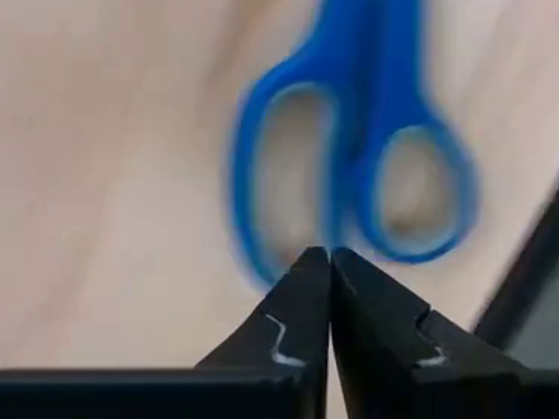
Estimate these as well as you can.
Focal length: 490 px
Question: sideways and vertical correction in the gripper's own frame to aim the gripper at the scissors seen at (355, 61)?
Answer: Shift 7 mm right and 42 mm up.

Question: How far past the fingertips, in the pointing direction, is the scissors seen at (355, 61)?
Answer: Estimated 44 mm.

